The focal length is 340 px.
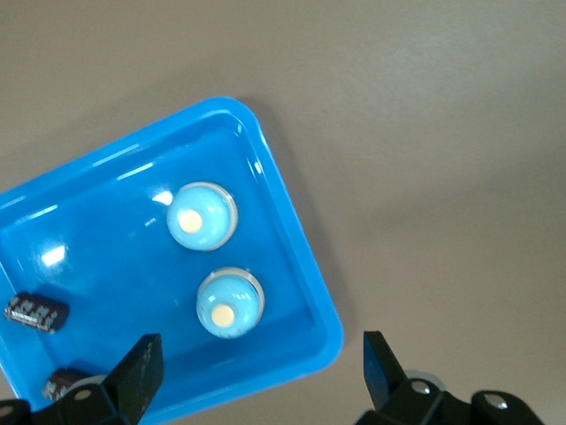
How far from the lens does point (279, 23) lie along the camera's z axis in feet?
1.017

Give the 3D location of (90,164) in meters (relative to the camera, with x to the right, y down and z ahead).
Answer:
(-0.174, -0.044, 0.304)

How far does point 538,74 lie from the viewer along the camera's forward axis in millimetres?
298

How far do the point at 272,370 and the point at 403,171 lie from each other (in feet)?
0.735

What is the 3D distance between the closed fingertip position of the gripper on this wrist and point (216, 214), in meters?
0.157

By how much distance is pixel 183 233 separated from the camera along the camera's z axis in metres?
0.297

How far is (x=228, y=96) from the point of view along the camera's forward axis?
0.321 metres

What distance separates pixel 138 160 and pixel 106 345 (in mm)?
200

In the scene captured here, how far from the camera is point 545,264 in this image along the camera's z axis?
0.319 metres

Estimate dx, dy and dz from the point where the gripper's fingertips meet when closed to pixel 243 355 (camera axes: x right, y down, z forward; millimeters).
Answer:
(-32, 84, 184)

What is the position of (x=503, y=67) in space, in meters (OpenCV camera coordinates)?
(0.193, -0.129, 0.300)

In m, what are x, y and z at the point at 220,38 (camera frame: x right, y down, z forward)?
(-0.060, -0.163, 0.315)

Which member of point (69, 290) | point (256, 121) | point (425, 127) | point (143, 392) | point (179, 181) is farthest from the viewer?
point (69, 290)

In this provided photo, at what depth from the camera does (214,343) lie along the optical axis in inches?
13.84

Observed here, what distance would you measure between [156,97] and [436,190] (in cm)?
28.0

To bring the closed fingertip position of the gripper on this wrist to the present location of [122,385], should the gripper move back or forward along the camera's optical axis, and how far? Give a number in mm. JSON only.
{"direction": "back", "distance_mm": 50}

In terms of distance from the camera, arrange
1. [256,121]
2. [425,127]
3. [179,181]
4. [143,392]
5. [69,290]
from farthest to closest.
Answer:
[69,290]
[179,181]
[425,127]
[256,121]
[143,392]

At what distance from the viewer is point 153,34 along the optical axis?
1.048 feet

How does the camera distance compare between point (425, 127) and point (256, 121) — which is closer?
point (256, 121)

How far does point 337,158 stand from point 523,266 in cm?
20.3

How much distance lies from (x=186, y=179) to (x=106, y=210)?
0.290ft

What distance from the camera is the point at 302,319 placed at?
33.9 cm

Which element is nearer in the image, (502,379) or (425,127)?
(425,127)

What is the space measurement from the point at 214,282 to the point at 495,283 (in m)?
0.267

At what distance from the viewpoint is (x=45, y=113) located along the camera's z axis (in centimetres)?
33.6

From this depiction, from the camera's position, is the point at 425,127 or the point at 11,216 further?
the point at 11,216

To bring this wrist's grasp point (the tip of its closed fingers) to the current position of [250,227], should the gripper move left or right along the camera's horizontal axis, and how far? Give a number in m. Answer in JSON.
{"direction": "left", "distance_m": 0.023}
